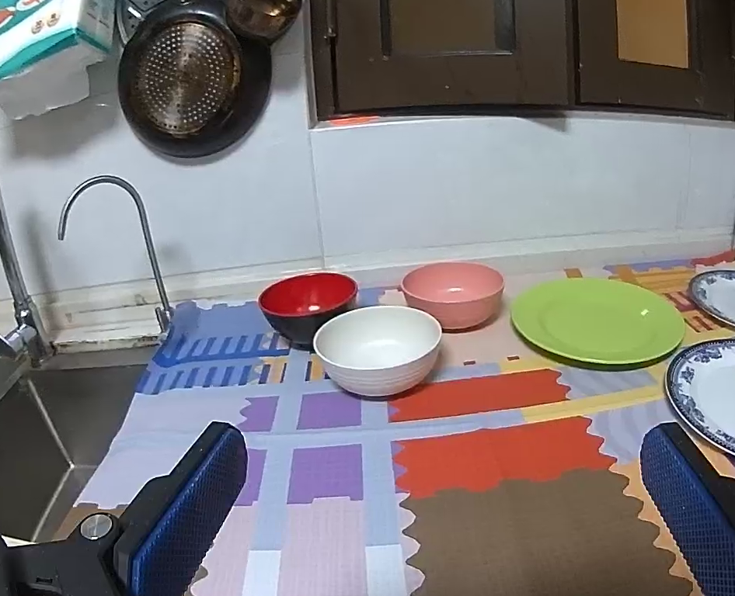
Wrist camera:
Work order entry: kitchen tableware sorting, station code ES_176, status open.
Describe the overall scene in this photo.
A kitchen counter with a multicolored covering holds several bowls and plates, with a metal sink and faucets at the left. Cookware hangs on the pale wall and dark cabinets are mounted above. Two blue-padded gripper fingers reach in from the bottom of the view.

Estimate the camera's range to the patterned mat @ (487, 538). [centimetres] Answer in JSON.
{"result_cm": 28.8}

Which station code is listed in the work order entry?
ES_176

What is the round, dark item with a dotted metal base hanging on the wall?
It is a frying pan.

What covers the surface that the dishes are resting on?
The dishes rest on a colorful patchwork-patterned covering.

